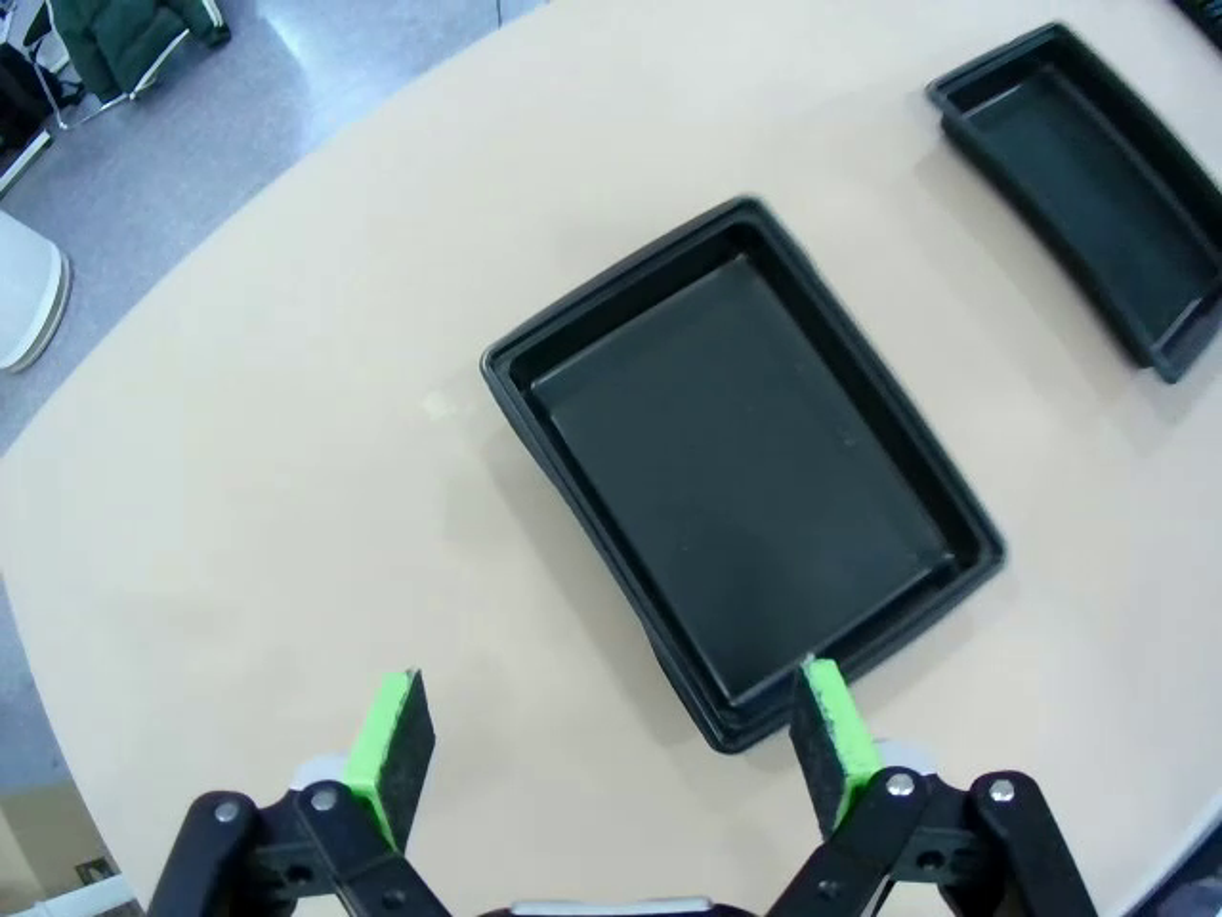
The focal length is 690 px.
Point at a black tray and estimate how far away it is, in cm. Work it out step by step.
Location: (766, 495)
Edges: (613, 269), (871, 666)
Span in the image = √((871 - 613)² + (666 - 269)²) = 473 px
Real span ≈ 18.7 cm
Depth = focal length × real span / span in the image = 690 × 18.7 / 473 = 27.3 cm
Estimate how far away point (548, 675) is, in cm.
28.2
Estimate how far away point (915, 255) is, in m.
0.297
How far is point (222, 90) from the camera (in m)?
1.348
